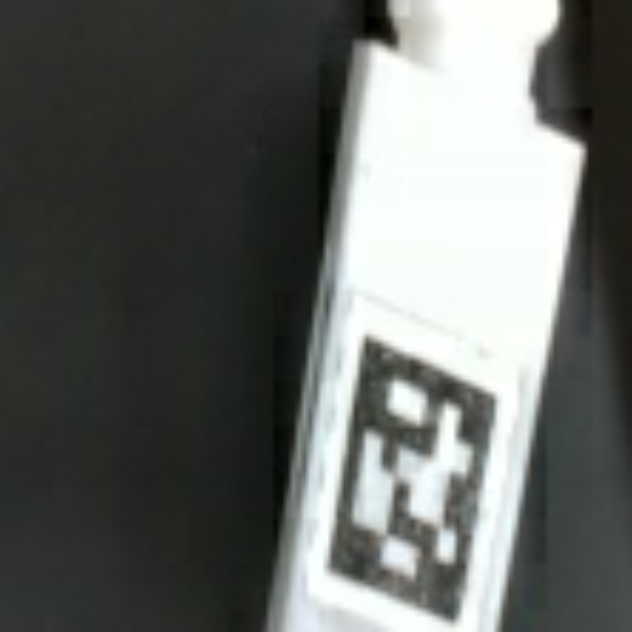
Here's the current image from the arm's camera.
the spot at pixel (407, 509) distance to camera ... 12.6 cm
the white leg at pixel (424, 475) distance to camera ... 12.6 cm
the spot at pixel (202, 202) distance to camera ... 15.0 cm
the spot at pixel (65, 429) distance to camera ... 15.3 cm
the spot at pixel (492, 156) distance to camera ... 12.1 cm
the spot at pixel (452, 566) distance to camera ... 12.7 cm
